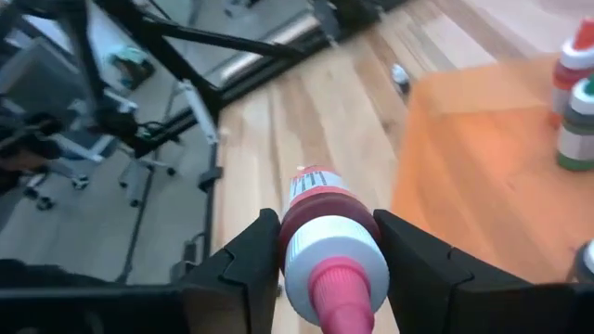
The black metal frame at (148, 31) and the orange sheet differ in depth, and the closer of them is the orange sheet.
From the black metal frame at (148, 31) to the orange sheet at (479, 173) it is 624 millimetres.
